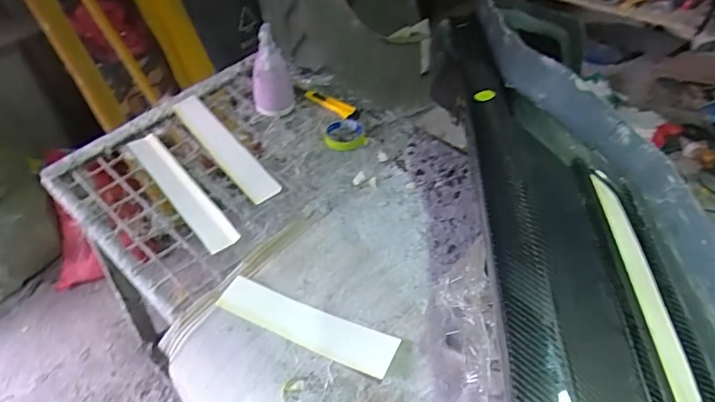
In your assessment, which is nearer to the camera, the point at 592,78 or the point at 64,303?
the point at 64,303

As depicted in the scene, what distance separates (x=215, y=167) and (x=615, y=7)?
1.899 meters

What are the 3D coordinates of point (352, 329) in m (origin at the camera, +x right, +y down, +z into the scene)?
(-0.008, 0.193, 0.741)

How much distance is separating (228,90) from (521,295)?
93.0 centimetres

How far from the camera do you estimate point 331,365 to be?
2.307 feet

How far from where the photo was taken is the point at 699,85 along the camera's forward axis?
2097 millimetres

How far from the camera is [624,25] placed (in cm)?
228.7

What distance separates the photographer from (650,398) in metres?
0.389

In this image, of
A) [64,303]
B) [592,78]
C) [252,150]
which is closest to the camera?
[252,150]

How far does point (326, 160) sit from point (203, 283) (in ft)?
1.131

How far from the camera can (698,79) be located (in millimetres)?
2086

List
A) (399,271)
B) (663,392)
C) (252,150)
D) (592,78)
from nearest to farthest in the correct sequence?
(663,392), (399,271), (252,150), (592,78)

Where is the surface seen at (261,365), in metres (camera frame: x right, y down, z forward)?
(-0.136, 0.232, 0.700)

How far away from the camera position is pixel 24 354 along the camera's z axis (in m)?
1.594

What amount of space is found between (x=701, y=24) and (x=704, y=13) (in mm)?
63

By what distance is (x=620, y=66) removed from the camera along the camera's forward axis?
8.143ft

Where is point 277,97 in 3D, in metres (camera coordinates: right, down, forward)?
(-0.178, -0.230, 1.097)

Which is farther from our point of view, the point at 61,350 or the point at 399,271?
the point at 61,350

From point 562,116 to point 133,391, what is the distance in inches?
56.29

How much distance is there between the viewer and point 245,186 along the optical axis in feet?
3.141

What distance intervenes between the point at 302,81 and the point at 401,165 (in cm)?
35.4

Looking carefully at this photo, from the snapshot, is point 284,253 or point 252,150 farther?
point 252,150

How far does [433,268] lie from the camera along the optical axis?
80.2 cm
